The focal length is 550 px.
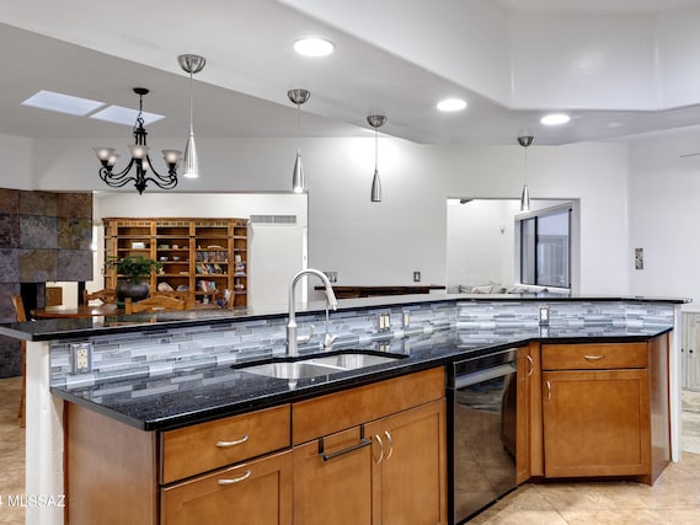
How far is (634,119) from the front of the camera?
11.0ft

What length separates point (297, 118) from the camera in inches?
201

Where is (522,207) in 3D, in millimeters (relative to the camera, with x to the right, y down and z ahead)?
(1233, -396, 3929)

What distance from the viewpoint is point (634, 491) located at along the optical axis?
3.07 meters

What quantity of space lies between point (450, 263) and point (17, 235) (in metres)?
6.16

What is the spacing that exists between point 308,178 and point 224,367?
12.4 feet

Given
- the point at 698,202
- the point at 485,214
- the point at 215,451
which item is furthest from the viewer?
the point at 485,214

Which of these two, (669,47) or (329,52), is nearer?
(329,52)

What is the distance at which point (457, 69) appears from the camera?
2.65 m

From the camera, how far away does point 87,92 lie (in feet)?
14.5

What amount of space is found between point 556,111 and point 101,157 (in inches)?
136

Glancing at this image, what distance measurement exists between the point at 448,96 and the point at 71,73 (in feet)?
9.18

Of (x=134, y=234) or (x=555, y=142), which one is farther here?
(x=134, y=234)

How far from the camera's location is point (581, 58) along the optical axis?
3.07m

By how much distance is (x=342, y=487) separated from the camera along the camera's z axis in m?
1.96

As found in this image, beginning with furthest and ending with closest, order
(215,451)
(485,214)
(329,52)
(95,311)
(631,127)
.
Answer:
(485,214), (95,311), (631,127), (329,52), (215,451)

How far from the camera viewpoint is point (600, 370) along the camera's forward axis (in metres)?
3.05

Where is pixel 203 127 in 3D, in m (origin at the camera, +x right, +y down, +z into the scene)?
(-1.46, -1.35, 5.48)

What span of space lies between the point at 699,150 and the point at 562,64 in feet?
11.5

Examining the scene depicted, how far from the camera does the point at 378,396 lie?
213 cm

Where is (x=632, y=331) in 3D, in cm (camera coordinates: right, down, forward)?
(169, 41, 327)

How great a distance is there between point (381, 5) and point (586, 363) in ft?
7.06

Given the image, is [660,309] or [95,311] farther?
[95,311]
